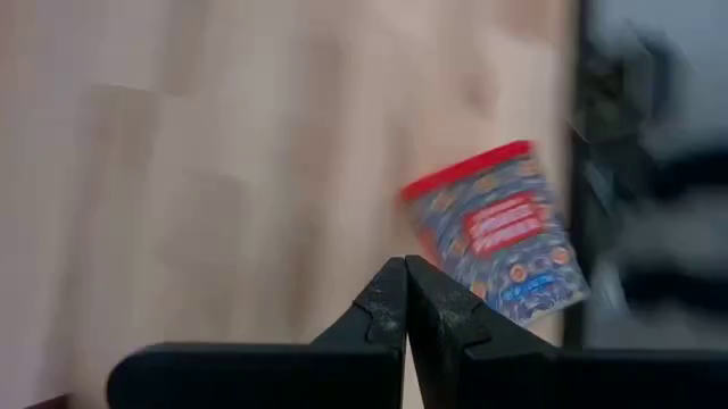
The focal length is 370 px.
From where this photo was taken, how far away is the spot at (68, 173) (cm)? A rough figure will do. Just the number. 19
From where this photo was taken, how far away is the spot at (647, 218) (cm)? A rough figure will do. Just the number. 23
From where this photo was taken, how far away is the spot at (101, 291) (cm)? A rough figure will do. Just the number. 18
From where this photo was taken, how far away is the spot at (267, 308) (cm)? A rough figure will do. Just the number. 20
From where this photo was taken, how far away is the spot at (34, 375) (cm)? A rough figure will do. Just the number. 18
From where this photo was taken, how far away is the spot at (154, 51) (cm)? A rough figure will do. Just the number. 20
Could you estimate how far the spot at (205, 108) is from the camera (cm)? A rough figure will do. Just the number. 20
